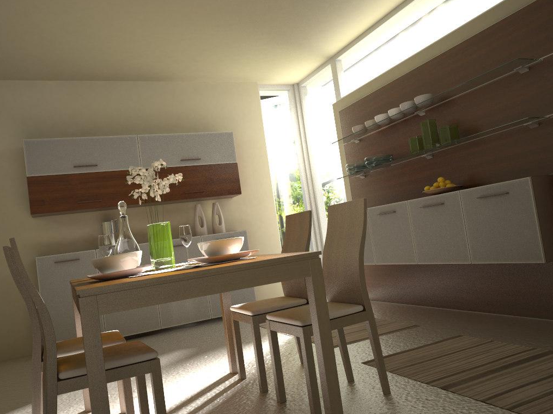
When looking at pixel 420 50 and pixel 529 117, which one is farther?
pixel 420 50

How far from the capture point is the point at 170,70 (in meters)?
5.71

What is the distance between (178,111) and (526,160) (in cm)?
405

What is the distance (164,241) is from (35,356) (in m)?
0.82

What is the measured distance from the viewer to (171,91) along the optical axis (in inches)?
238

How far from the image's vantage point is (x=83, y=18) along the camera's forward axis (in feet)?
13.8

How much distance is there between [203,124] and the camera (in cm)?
617

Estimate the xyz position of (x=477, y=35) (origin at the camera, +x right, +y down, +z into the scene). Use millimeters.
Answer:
(1596, -1366, 3833)

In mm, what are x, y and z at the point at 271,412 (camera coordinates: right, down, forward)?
(-25, 1044, 2457)

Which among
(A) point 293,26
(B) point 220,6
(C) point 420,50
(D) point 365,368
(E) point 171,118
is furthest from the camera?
(E) point 171,118

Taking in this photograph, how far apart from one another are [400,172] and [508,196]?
1.59 metres

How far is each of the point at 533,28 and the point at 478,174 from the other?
116cm

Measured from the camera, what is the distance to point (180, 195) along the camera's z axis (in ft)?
18.4

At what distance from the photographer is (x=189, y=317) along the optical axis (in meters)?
5.48

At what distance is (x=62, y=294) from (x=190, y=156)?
2045 mm

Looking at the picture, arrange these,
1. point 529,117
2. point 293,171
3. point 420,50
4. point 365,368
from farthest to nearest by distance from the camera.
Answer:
point 293,171, point 420,50, point 529,117, point 365,368

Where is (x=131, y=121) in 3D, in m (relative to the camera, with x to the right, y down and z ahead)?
(-1.74, -1.03, 5.81)

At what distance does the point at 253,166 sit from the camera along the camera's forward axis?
639 cm

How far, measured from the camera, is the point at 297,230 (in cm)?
319

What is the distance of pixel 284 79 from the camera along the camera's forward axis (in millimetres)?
6617

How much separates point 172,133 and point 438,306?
12.0 ft

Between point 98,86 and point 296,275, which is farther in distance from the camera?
point 98,86
